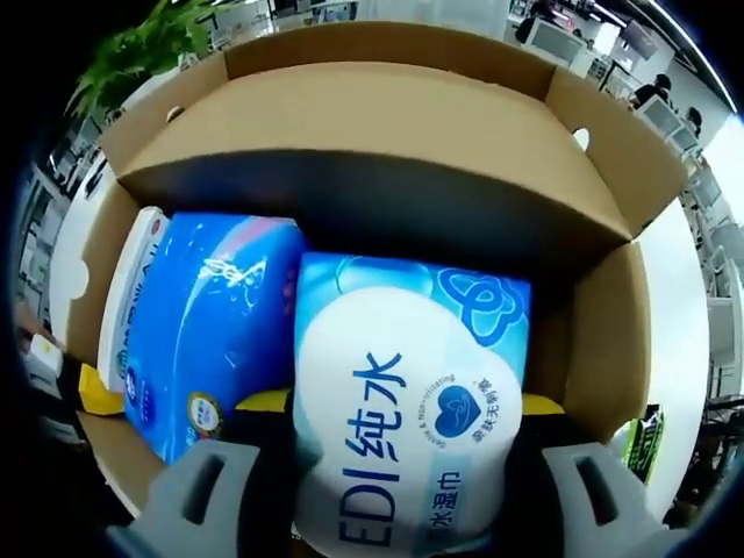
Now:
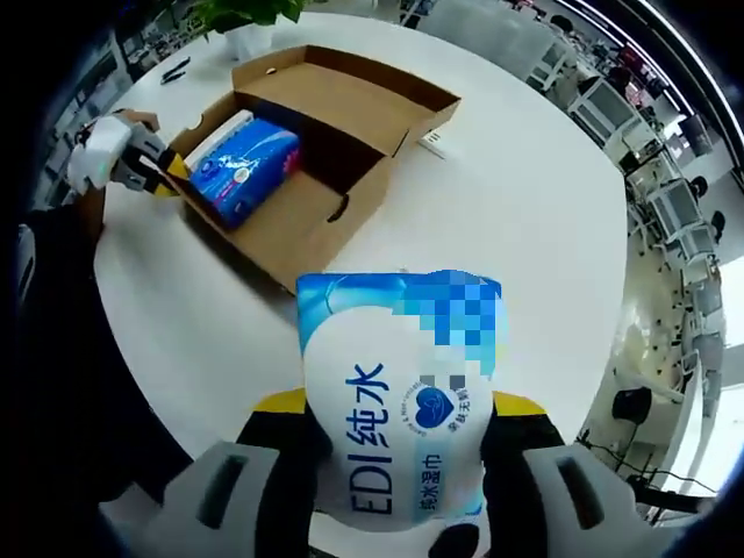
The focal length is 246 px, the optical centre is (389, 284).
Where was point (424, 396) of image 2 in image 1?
moved
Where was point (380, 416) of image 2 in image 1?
moved
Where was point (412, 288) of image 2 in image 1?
moved
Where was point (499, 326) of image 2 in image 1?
moved
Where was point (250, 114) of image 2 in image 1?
[156, 212]
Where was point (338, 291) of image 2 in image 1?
moved
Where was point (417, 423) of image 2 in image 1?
moved
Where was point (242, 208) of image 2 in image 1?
hidden
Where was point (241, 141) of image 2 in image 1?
[157, 298]
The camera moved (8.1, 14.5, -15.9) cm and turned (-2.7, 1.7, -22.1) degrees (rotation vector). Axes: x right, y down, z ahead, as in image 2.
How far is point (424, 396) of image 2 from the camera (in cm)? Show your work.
In image 1: it moved, so can't triangulate
Depth by eye ≈ 7.7 cm
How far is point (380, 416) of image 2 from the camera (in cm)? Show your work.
In image 1: it moved, so can't triangulate
Depth by eye ≈ 7.6 cm
